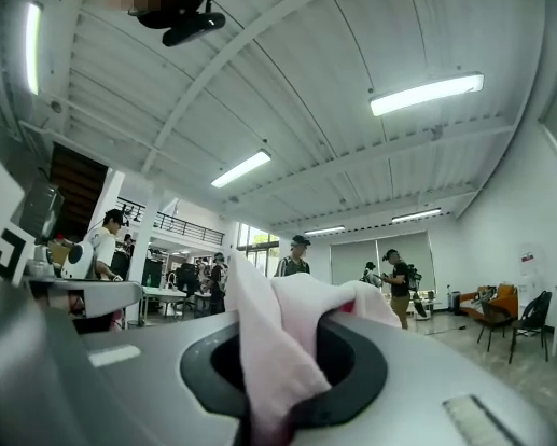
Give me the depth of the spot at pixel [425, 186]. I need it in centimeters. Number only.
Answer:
243.6
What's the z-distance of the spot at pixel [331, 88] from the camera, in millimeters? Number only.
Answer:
1255
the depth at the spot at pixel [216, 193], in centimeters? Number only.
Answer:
333.6
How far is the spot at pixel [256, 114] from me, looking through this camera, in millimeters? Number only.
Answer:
1614
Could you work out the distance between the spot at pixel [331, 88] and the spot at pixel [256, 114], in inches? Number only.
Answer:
32.7
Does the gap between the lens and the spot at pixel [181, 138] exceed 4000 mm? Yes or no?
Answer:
No.
